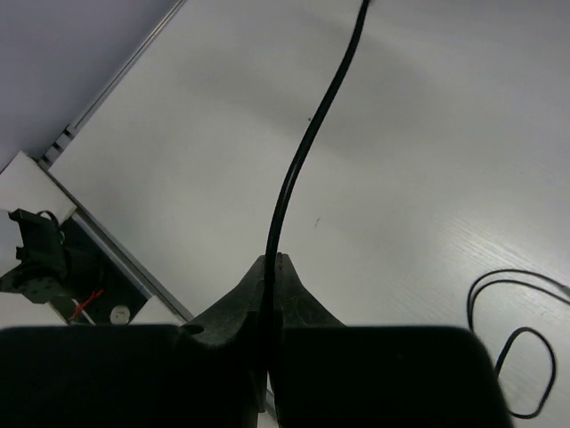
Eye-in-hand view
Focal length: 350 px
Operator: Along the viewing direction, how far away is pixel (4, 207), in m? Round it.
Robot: 0.57 m
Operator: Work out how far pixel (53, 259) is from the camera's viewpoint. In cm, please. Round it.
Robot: 39 cm
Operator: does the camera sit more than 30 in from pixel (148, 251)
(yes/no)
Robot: no
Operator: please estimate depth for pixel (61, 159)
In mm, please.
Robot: 580 mm
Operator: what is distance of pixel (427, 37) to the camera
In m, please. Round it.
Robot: 0.46 m
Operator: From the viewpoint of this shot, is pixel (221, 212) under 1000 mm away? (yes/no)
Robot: yes
